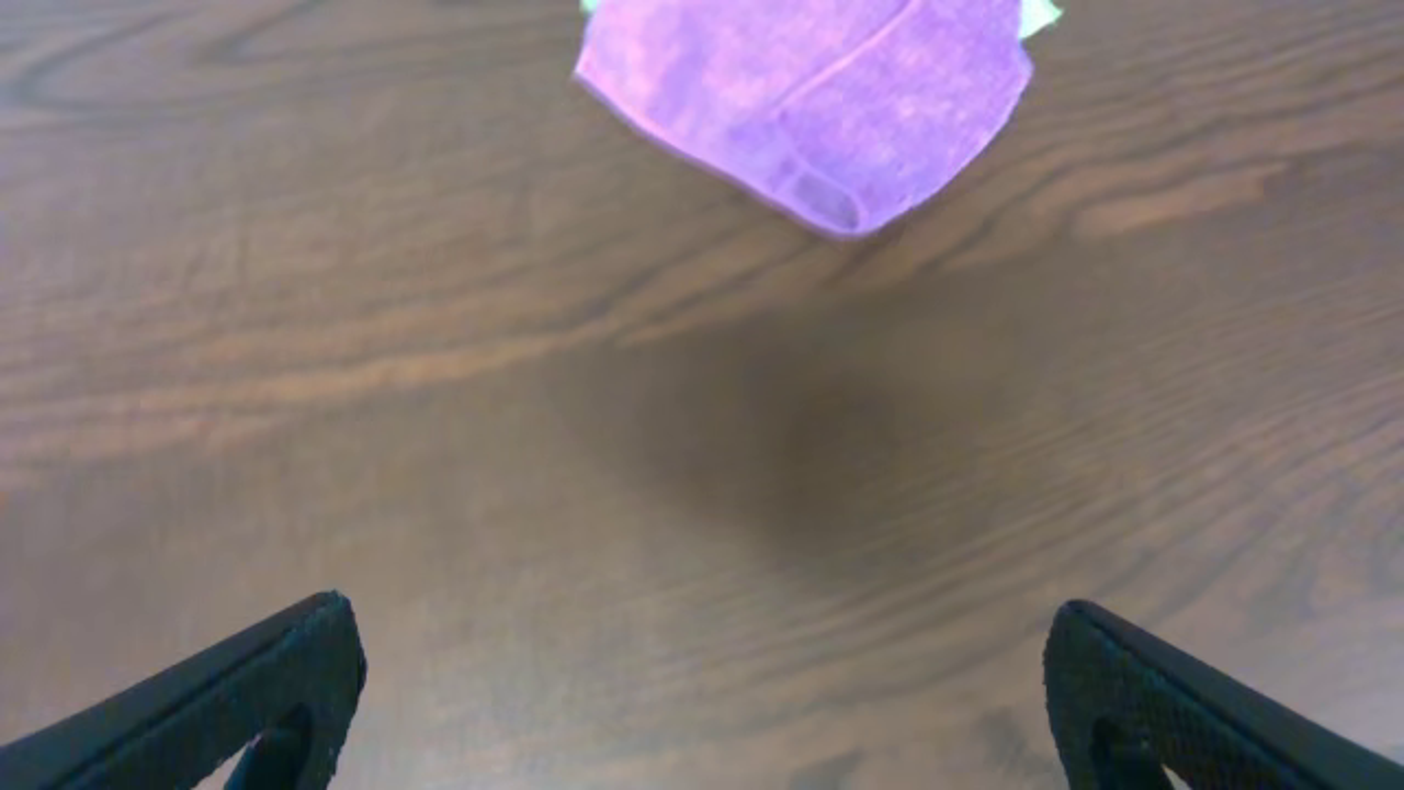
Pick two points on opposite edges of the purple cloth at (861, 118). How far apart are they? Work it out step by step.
Real size ≈ 18.8 cm
Edge pixels: (628, 118), (1005, 118)
Size in pixels = 1005 - 628 = 377 px
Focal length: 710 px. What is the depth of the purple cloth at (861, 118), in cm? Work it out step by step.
Depth = focal length * real size / size in pixels = 710 * 18.8 / 377 = 35.4 cm
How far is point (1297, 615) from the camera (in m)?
0.264
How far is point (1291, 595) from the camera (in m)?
0.267
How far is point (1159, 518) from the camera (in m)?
0.280
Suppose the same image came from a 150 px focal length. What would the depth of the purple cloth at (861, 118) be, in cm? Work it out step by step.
Depth = focal length * real size / size in pixels = 150 * 18.8 / 377 = 7.5 cm
